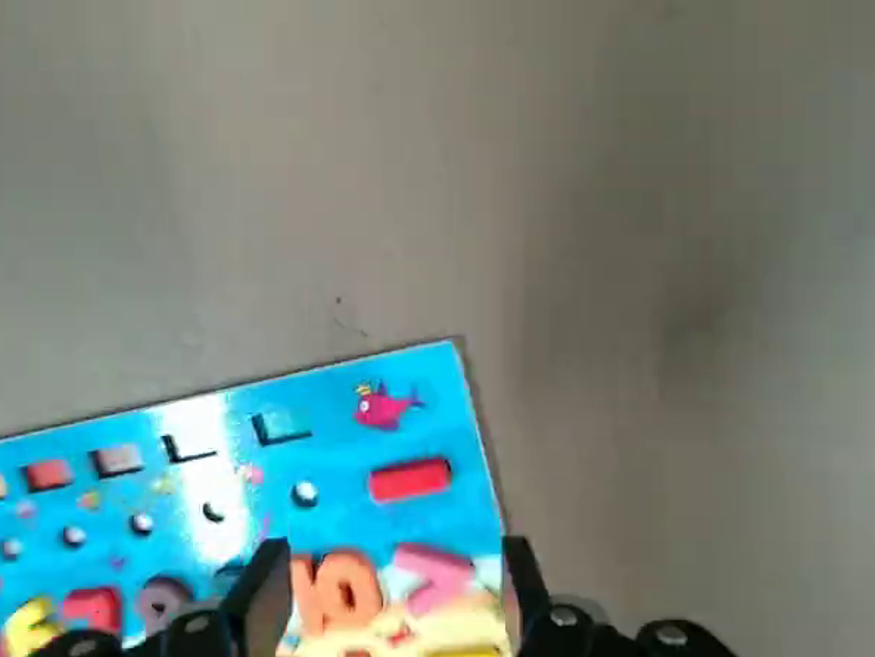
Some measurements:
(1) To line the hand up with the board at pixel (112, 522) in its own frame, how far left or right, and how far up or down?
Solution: Left: 14 cm, then down: 4 cm
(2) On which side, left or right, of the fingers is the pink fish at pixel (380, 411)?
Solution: Left
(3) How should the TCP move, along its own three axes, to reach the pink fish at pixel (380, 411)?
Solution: Left: 1 cm, then up: 2 cm, then forward: 9 cm
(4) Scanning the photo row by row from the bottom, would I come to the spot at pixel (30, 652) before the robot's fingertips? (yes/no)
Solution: Yes
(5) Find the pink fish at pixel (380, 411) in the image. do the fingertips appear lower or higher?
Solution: Lower
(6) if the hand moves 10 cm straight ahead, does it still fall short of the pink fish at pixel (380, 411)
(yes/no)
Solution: No
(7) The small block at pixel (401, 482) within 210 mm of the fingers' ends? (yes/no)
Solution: Yes
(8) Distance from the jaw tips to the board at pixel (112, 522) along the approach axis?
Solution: About 11 cm
